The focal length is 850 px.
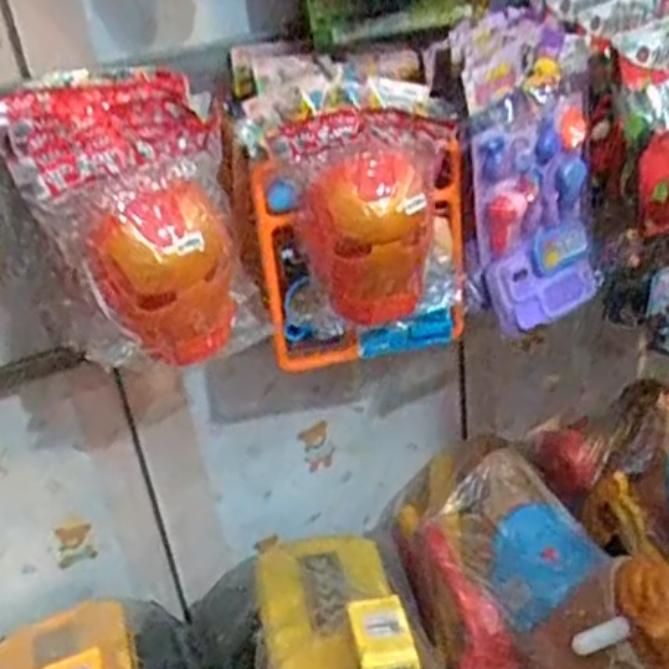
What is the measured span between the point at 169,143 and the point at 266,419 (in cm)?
69.7

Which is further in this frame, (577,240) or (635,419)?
(635,419)

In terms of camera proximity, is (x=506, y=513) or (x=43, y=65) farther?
(x=506, y=513)

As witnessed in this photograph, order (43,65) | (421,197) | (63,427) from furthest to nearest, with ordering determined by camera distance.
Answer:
(63,427), (43,65), (421,197)

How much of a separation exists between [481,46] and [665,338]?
0.551 metres

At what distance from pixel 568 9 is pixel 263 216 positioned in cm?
51.4

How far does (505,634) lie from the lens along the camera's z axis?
1366mm

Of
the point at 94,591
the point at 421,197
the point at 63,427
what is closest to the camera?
the point at 421,197

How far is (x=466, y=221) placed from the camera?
1122 mm

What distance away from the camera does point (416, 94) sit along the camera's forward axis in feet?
3.507

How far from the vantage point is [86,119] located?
3.116ft

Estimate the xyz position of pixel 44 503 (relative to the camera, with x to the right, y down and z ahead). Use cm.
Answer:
(-48.0, 28.0, 140.9)

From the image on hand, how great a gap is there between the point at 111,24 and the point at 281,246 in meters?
0.367

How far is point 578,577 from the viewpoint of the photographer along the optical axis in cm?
138.9

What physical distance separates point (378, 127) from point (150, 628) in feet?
3.268

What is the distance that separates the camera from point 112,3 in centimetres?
111.0

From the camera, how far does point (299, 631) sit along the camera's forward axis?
129.1 centimetres

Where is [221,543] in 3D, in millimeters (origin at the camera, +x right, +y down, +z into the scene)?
(-212, 392, 1588)

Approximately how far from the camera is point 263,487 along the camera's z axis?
1.566 meters

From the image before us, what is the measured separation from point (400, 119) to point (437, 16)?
23.2cm

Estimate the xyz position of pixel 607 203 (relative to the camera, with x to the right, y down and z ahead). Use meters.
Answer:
(0.387, -0.185, 1.204)

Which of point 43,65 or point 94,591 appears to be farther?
point 94,591

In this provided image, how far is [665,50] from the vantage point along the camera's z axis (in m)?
1.096
